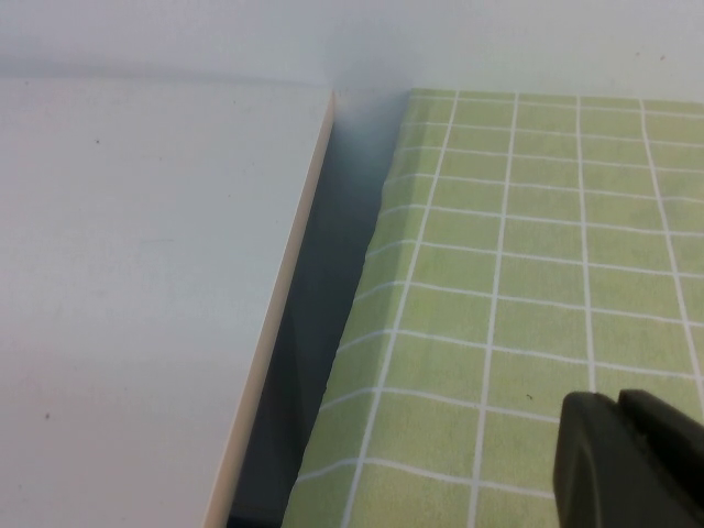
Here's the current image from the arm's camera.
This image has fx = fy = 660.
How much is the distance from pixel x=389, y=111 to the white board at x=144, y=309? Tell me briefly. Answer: Roughly 318 mm in a straight line.
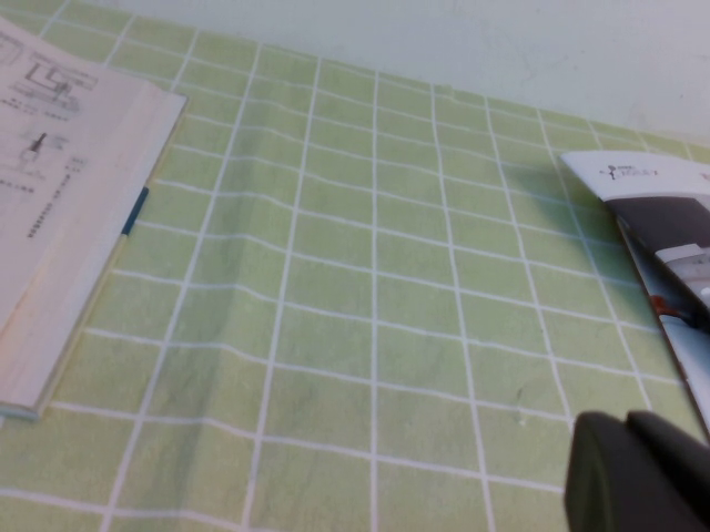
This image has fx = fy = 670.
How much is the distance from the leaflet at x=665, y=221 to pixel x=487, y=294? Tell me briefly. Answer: Roughly 143 mm in a straight line.
